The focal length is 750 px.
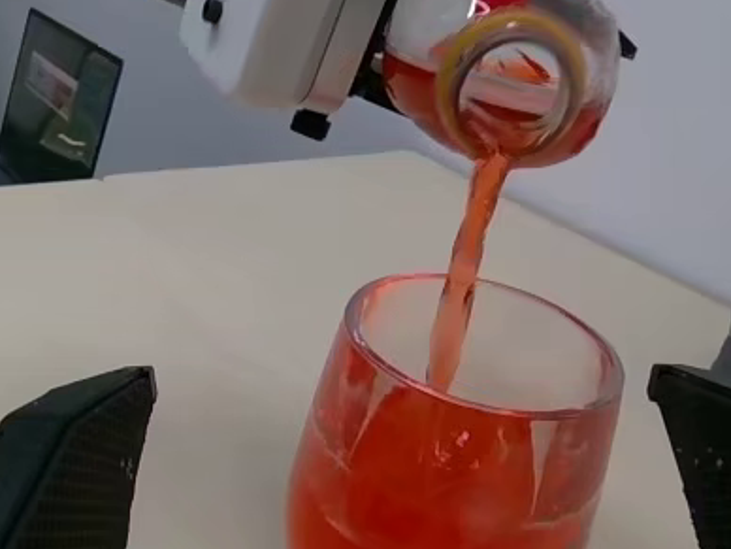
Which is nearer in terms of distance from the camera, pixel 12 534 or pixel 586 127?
pixel 12 534

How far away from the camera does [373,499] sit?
14.3 cm

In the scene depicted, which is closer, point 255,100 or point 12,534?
point 12,534

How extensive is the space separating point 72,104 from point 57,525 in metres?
1.163

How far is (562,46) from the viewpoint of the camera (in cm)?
15.1

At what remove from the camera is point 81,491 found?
0.237ft

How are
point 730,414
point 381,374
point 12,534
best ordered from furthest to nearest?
point 381,374, point 730,414, point 12,534

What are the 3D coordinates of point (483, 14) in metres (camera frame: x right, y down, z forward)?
(0.024, -0.052, 0.154)

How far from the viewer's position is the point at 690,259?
676 millimetres

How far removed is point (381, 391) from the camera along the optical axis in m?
0.141

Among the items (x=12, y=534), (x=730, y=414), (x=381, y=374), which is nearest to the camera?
(x=12, y=534)

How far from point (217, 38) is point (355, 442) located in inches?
3.49

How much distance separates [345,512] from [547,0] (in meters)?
0.112

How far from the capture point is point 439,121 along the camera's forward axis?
0.521 feet

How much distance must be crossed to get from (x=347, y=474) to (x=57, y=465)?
0.286 feet

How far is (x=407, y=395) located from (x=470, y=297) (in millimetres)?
38

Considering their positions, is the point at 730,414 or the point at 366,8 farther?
the point at 366,8

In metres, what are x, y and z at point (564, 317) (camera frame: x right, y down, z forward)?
(0.045, 0.010, 0.170)

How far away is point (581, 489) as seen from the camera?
0.151 metres

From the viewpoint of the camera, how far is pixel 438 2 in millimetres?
159

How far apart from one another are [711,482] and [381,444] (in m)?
0.066

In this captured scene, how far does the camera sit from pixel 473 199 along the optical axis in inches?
6.24

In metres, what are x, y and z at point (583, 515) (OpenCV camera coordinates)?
(0.046, 0.051, 0.156)
